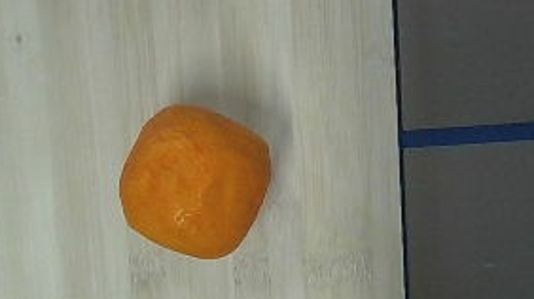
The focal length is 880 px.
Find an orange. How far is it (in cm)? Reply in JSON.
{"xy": [199, 169], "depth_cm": 40.6}
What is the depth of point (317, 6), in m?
0.462
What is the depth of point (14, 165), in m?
0.475
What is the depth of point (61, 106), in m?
0.471
